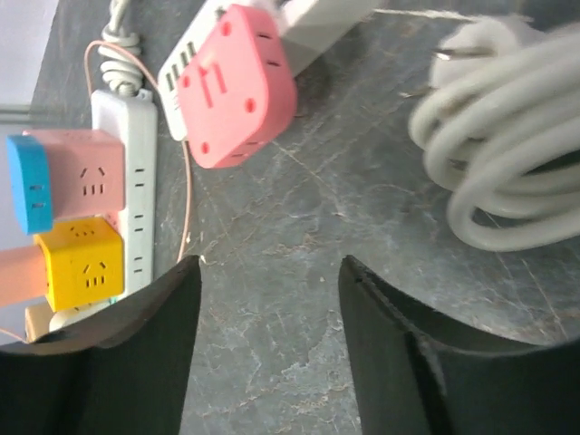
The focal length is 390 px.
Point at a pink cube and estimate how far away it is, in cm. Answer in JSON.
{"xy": [84, 151], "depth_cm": 29.3}
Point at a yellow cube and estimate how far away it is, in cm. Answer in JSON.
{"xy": [82, 245], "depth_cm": 32.4}
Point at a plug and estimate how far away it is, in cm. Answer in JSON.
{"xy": [236, 94], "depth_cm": 16.3}
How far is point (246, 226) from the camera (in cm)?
25.1
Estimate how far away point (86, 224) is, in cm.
35.2
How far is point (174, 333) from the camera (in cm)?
10.8
